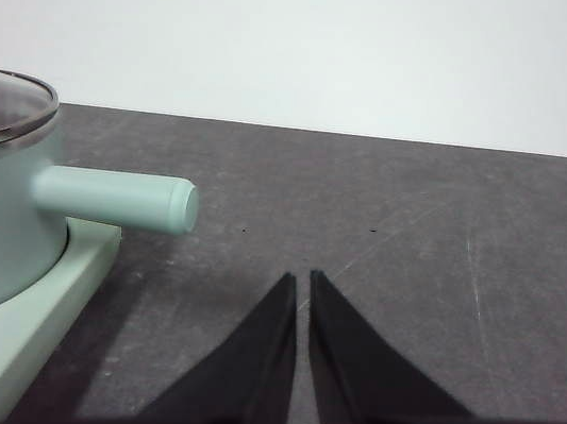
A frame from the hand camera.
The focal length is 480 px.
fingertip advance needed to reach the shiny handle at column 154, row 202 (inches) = 4.8
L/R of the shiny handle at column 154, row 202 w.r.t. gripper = left
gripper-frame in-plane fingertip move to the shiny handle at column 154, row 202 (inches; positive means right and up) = (-3.0, -1.2)
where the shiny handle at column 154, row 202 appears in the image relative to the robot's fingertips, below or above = above
